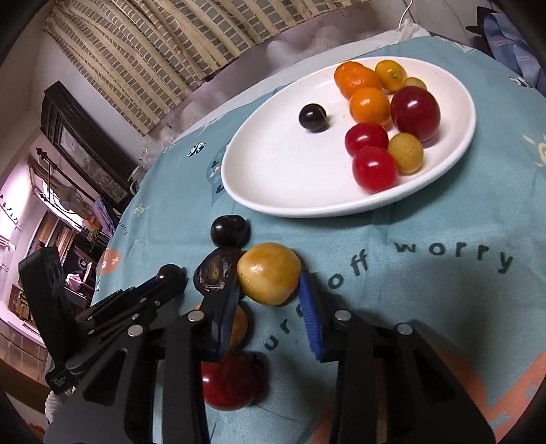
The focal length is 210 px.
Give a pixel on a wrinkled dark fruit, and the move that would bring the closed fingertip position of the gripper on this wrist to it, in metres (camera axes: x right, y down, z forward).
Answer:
(213,273), offset (-0.044, 0.000, 0.019)

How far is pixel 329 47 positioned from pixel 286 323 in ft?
3.407

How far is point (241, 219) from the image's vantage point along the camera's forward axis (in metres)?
0.173

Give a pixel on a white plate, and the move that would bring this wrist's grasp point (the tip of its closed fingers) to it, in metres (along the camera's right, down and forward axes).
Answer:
(273, 184), offset (0.001, -0.071, 0.058)

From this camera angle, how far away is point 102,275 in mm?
324

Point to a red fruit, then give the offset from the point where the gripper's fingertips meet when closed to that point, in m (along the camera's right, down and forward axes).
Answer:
[228,382], offset (-0.023, 0.046, -0.046)

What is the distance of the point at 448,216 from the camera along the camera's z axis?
8.9 centimetres

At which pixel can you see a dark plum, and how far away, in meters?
(228, 230), 0.165 meters

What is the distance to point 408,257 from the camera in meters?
0.094

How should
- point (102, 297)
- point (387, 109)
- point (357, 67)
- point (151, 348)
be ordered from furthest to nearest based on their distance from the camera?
1. point (102, 297)
2. point (357, 67)
3. point (387, 109)
4. point (151, 348)

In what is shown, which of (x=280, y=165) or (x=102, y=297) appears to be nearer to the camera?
(x=280, y=165)

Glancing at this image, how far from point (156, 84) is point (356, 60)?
3.725 feet

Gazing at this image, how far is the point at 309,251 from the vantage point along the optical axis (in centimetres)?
13.5

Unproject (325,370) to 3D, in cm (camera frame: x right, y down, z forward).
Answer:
(2.8, 7.7, 8.7)

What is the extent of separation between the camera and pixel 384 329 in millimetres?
67

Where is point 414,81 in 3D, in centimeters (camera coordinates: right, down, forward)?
(13.2, -12.9, 12.4)

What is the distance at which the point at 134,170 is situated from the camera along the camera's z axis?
92.3 centimetres

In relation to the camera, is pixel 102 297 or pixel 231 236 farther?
pixel 102 297

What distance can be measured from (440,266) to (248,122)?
0.843 ft

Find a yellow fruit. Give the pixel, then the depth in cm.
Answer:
[269,273], 11.1 cm

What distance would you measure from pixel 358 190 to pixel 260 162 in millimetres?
120

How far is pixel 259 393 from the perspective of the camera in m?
0.094
